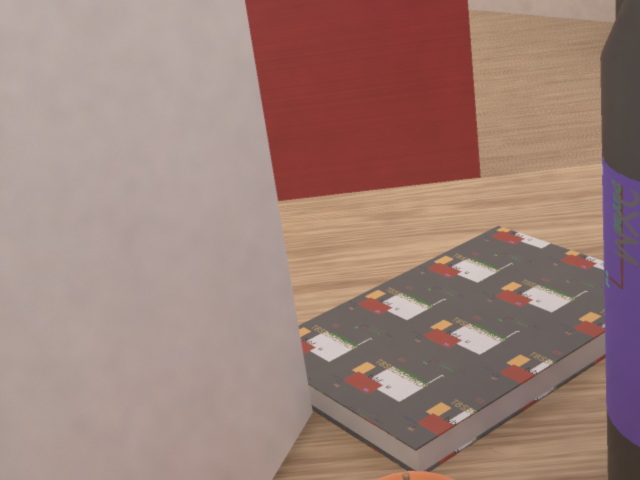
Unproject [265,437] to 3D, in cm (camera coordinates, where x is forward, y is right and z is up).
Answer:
(44.9, -2.4, -8.8)

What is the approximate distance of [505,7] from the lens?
3743 millimetres

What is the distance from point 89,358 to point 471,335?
252mm

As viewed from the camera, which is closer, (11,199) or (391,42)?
(11,199)

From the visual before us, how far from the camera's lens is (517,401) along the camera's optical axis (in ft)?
1.580

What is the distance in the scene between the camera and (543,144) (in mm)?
2486

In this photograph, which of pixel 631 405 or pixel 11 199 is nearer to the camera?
pixel 11 199

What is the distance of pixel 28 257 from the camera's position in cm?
29.1

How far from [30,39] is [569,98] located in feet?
8.600

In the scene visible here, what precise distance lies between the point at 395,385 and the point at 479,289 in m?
0.101

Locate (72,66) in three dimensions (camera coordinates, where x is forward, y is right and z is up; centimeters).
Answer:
(30.7, -7.5, 5.3)

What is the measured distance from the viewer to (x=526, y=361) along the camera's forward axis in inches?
19.41

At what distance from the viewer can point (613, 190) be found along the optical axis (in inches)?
14.01

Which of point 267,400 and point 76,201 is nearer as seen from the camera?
point 76,201

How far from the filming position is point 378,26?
1842 millimetres

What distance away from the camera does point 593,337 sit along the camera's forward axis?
504 millimetres

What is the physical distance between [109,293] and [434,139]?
5.383ft

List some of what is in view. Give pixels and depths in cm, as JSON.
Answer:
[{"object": "book", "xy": [456, 345], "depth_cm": 51.5}]
